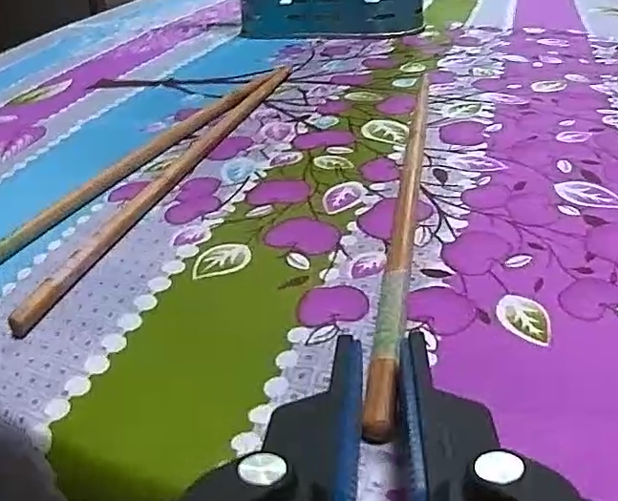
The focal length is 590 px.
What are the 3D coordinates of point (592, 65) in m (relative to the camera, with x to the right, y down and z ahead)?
(0.175, -0.115, 0.321)

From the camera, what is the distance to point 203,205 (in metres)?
0.214

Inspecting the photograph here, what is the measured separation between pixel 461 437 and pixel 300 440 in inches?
1.05

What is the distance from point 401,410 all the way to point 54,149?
0.238m

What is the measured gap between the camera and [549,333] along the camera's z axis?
138 mm

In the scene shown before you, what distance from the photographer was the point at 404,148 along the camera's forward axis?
239 millimetres

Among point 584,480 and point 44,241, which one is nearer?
point 584,480

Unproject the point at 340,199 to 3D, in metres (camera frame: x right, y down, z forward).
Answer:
(0.011, -0.018, 0.207)

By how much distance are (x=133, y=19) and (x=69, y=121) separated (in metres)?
0.339

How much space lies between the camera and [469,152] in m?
0.228

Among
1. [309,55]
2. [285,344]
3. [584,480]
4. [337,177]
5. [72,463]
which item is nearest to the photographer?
[584,480]

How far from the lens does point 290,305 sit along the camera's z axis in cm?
16.0

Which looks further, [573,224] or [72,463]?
[573,224]

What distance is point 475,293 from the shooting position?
0.155 metres

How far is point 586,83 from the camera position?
0.291 metres

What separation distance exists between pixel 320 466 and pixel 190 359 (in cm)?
6.7

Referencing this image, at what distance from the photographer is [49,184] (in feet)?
0.810

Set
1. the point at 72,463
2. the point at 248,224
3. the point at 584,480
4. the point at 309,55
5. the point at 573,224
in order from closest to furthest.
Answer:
the point at 584,480 < the point at 72,463 < the point at 573,224 < the point at 248,224 < the point at 309,55

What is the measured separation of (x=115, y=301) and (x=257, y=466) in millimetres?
103

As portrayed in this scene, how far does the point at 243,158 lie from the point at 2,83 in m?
0.323

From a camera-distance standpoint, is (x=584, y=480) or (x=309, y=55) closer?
(x=584, y=480)

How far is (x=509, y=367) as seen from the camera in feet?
0.428

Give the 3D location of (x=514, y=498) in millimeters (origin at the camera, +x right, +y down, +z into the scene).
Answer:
(27, 34, 71)
